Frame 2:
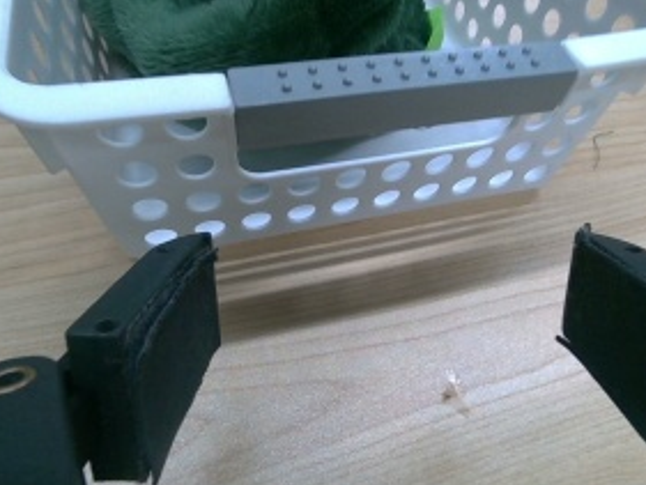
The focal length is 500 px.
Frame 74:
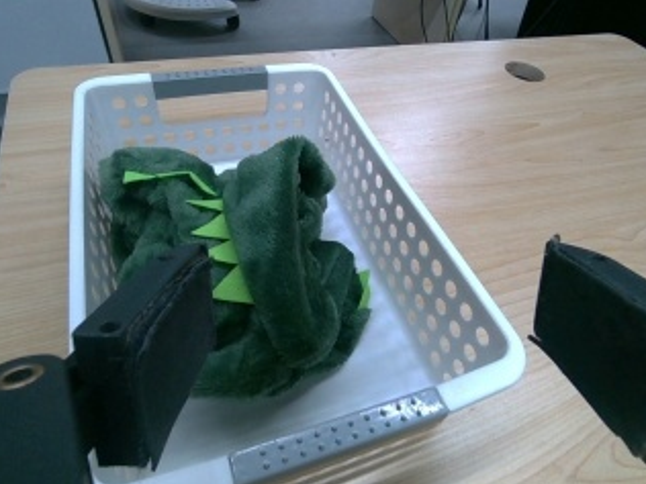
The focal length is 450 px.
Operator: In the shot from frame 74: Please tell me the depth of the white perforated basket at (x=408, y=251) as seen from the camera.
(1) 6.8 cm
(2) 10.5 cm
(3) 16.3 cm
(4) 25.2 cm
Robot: (4)
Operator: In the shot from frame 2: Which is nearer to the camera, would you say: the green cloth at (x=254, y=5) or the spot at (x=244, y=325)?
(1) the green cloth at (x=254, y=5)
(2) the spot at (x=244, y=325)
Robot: (1)
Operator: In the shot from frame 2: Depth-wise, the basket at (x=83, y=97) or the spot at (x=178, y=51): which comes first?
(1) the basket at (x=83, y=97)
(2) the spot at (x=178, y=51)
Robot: (1)
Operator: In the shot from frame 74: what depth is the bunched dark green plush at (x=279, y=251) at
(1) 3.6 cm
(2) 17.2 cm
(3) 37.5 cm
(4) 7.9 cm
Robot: (2)
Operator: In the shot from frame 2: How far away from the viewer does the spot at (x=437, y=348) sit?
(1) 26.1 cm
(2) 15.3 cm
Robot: (2)
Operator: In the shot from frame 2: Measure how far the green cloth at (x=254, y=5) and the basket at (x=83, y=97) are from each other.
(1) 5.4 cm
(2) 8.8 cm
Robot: (1)
